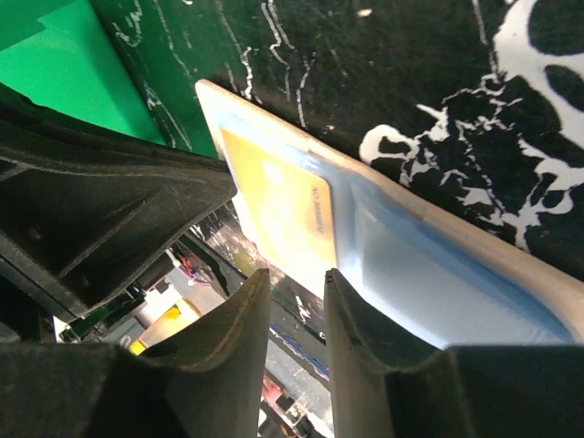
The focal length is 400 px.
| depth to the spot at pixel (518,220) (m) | 0.092 |
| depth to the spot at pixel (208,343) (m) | 0.077 |
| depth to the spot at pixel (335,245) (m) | 0.150 |
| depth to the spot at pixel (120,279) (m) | 0.161 |
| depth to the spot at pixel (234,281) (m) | 0.409 |
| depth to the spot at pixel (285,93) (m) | 0.126 |
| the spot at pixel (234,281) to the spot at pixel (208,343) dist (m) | 0.337 |
